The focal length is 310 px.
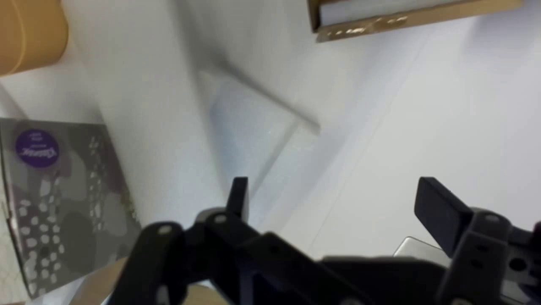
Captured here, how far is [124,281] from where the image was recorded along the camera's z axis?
84mm

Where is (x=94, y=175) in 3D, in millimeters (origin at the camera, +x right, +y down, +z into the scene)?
(-168, 20, 291)

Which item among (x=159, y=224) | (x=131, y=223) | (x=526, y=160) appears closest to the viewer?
(x=159, y=224)

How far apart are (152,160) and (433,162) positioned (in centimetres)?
27.2

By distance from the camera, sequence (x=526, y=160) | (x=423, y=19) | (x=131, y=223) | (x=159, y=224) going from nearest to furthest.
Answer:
(x=159, y=224)
(x=423, y=19)
(x=526, y=160)
(x=131, y=223)

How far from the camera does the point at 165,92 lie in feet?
0.95

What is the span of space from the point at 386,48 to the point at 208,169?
19.2 centimetres

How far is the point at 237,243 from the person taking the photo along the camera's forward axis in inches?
3.85

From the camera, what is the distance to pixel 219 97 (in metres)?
0.28

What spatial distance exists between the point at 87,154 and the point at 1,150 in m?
0.07

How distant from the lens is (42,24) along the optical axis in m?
0.27

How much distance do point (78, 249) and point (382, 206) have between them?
27.5cm

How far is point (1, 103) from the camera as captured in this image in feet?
1.13

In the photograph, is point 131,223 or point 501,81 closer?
point 501,81

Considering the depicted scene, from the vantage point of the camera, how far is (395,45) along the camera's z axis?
0.24 m

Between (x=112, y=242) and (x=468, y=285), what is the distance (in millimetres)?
298

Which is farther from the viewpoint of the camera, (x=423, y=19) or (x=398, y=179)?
(x=398, y=179)

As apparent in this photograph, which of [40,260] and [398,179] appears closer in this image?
[40,260]

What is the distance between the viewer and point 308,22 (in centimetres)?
24.5

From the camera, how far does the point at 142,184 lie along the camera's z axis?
12.99 inches

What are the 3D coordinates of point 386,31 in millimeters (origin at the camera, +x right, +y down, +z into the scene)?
(88, -95, 241)

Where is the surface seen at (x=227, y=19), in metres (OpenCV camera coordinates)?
(-0.038, -0.112, 0.259)

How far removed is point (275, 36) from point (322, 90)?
2.34 inches
